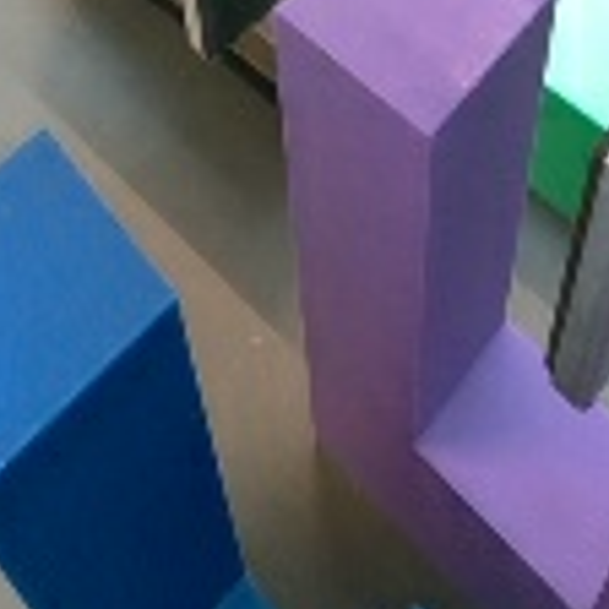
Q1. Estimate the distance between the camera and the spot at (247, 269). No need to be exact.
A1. About 23 centimeters from the camera.

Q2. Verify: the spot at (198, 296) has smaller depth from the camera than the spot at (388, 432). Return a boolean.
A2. false

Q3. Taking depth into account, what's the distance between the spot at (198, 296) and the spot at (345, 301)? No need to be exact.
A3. Around 7 centimeters, point to point.

